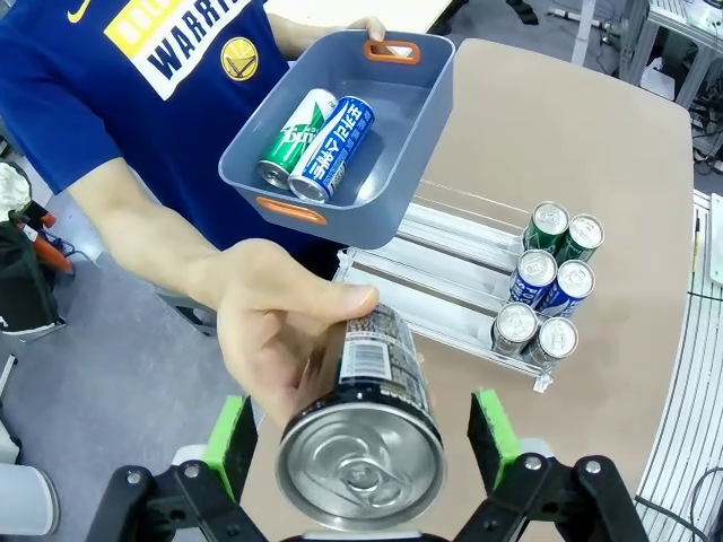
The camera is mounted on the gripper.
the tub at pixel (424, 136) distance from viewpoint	405 mm
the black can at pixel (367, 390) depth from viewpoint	118 mm
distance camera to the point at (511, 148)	725 mm
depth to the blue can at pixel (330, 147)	430 mm
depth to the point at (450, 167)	729 mm
